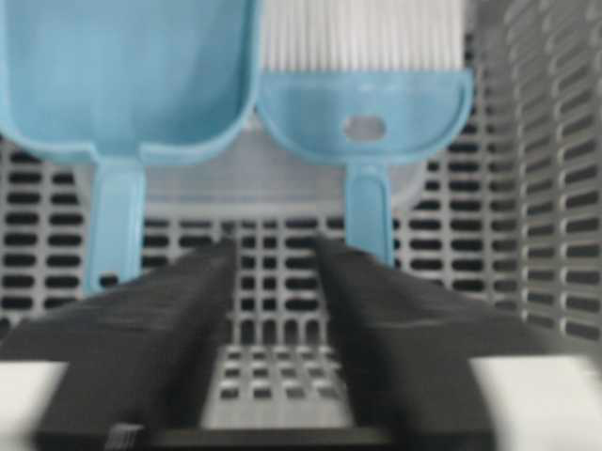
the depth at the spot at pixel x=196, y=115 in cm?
34.9 centimeters
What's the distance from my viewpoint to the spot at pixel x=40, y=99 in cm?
33.6 centimeters
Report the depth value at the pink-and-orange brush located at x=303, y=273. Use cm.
No pink-and-orange brush visible
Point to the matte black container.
Not in frame
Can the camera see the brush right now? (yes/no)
Yes
